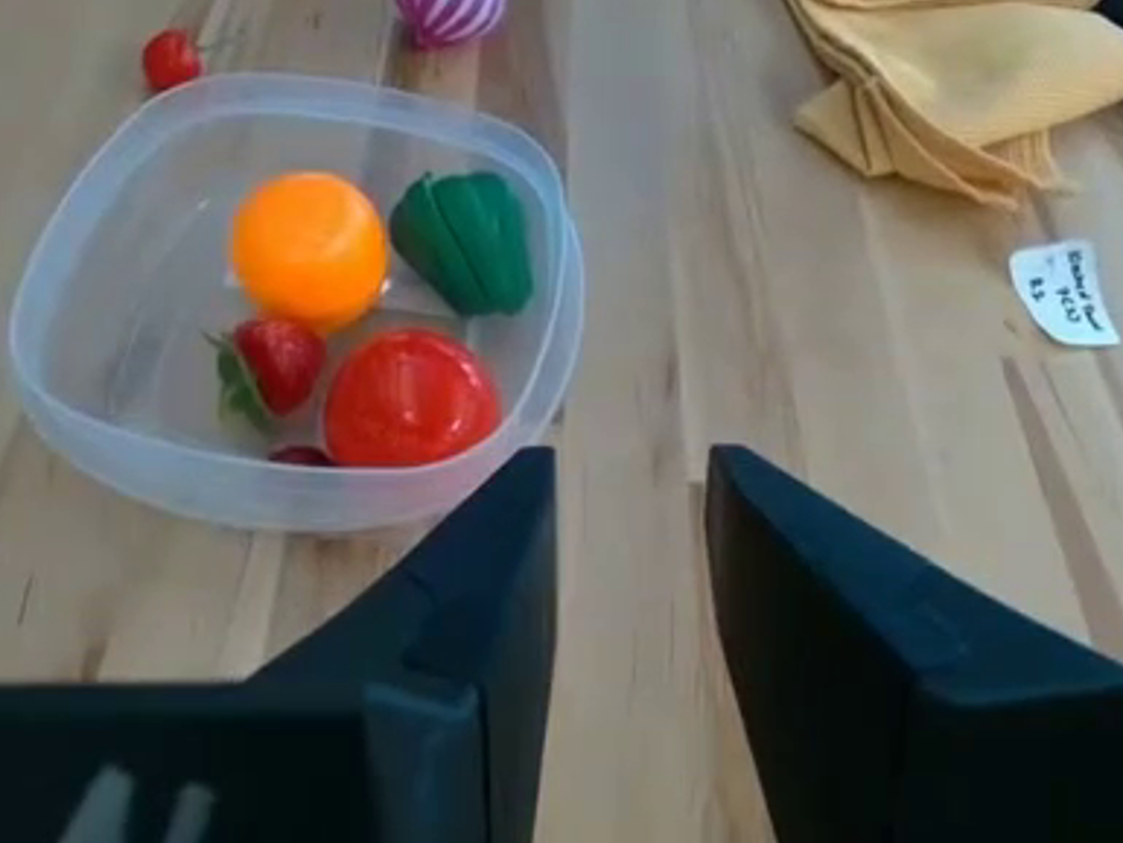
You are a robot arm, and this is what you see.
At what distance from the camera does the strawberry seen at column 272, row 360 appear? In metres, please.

approx. 0.303 m

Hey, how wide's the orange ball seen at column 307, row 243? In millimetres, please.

approx. 51 mm

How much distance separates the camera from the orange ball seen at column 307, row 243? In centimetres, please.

approx. 30.6 cm

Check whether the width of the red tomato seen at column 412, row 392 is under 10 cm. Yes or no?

yes

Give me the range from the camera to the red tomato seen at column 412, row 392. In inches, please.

approx. 11.3 in

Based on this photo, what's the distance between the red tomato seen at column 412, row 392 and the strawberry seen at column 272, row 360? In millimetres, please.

approx. 51 mm

